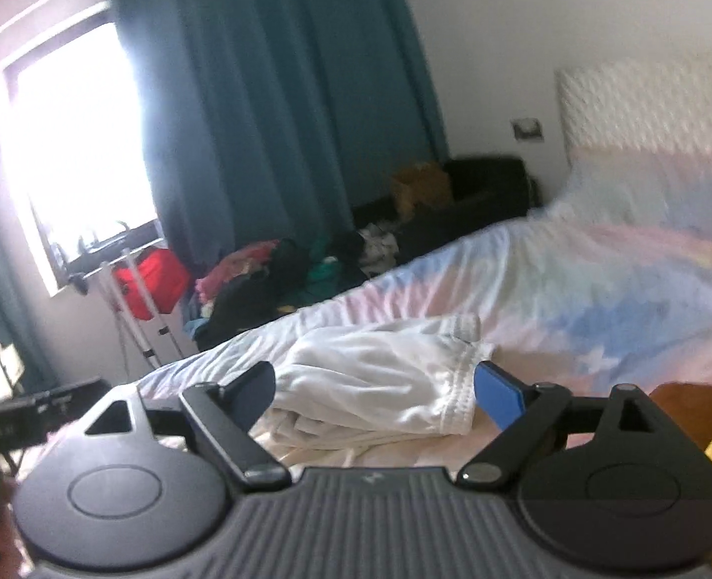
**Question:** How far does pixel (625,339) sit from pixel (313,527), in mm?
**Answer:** About 617 millimeters

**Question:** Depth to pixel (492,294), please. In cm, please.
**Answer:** About 72.5 centimeters

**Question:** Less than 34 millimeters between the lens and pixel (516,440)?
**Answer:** No

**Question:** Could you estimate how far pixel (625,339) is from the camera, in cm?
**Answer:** About 47.9 centimeters

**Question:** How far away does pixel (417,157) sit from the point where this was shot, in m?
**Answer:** About 1.856 meters

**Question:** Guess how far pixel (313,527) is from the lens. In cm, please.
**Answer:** About 4.7 centimeters

